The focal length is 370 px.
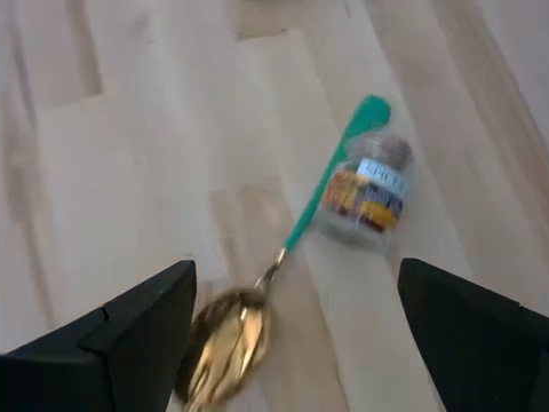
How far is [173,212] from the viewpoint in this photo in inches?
8.35

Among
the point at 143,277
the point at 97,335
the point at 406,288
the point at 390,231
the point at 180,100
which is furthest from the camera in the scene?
the point at 180,100

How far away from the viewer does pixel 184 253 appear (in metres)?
0.21

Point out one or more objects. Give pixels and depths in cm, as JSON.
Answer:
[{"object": "green-handled spoon", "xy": [295, 235], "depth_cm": 21.3}]

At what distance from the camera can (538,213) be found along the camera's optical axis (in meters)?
0.23

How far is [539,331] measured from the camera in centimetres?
6.4

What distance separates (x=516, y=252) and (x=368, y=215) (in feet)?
0.35

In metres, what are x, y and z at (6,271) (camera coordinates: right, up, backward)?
(-0.148, -0.036, -0.199)

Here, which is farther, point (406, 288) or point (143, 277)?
point (143, 277)

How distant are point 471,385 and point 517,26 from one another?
0.27 metres

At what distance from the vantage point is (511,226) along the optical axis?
0.729ft

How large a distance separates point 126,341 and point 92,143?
18.5 cm

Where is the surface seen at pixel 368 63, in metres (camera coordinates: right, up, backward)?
(0.061, 0.092, -0.240)

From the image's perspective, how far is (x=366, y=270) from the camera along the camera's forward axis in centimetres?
21.2

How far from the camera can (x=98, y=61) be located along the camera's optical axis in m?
0.23

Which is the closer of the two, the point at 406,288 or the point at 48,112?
the point at 406,288

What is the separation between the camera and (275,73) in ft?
0.77

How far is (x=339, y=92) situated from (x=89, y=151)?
15.6 centimetres
